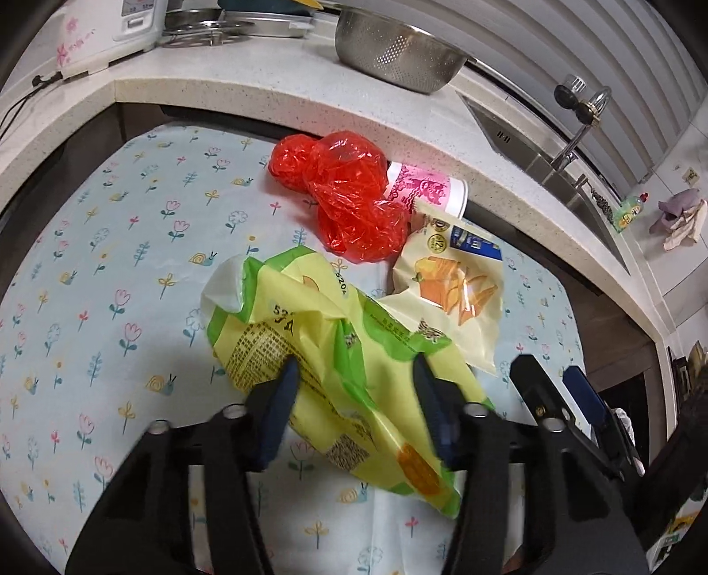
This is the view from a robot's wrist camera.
Q1. Need the farther of the point at (x=512, y=198) and the crinkly yellow-green plastic snack bag at (x=328, y=354) from the camera.
A1. point at (x=512, y=198)

Q2. Please identify which of the point at (x=178, y=324) and the point at (x=304, y=344) is nearest the camera.
A2. point at (x=304, y=344)

Q3. is the point at (x=186, y=252) nearer to camera compared to the point at (x=333, y=495)
A3. no

Q4. From the viewpoint of this shot, is the point at (x=270, y=280) under 0.05 metres away?
A4. no

